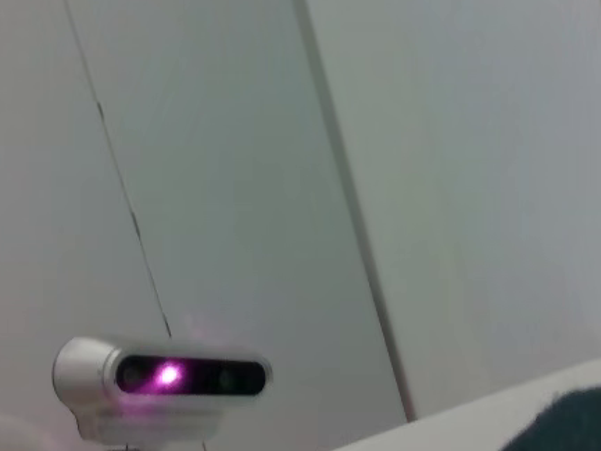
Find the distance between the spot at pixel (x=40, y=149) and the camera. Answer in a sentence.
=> The spot at pixel (x=40, y=149) is at a depth of 1.28 metres.
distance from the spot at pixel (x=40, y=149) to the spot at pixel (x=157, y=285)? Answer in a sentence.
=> The distance from the spot at pixel (x=40, y=149) to the spot at pixel (x=157, y=285) is 0.27 metres.
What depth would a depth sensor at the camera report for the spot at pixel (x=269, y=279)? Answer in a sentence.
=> The distance from the camera to the spot at pixel (x=269, y=279) is 1.32 metres.
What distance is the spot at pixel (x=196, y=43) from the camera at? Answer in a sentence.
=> The scene depth at the spot at pixel (x=196, y=43) is 1.28 metres.
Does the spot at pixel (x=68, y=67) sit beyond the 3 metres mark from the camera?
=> no
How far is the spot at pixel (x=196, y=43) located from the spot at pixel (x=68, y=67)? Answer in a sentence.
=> Between the spot at pixel (x=196, y=43) and the spot at pixel (x=68, y=67), the distance is 0.19 metres.
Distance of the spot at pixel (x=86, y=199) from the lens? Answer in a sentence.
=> From where the picture was taken, the spot at pixel (x=86, y=199) is about 1.29 metres away.
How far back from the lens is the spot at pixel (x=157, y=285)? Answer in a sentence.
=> The spot at pixel (x=157, y=285) has a depth from the camera of 1.31 metres.
